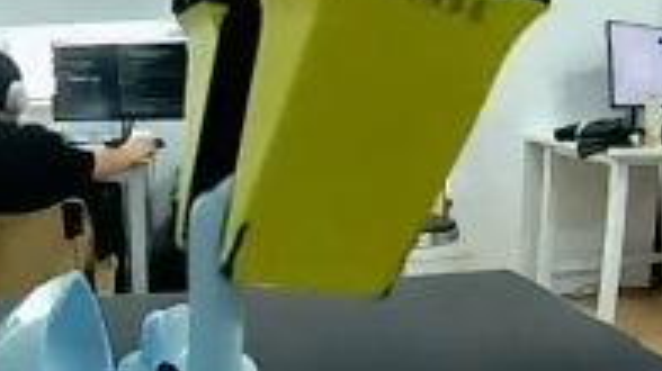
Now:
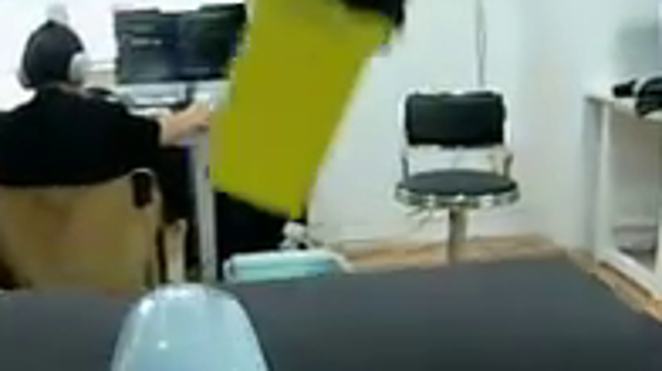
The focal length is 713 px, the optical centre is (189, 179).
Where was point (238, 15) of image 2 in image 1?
[177, 50]
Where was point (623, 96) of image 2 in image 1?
[564, 138]
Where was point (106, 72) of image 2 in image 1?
[42, 108]
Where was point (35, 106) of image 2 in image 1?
out of view
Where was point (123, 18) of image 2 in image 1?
[62, 54]
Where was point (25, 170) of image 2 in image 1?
out of view
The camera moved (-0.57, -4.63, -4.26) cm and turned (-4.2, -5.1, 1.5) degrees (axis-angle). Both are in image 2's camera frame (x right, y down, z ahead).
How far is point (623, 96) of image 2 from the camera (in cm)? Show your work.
Match in image 1: (564, 138)
Lens distortion: too large to triangulate
Depth ≈ 226.0 cm
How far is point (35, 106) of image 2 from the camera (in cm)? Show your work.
Match in image 1: out of view, so can't triangulate
Depth ≈ 176.8 cm
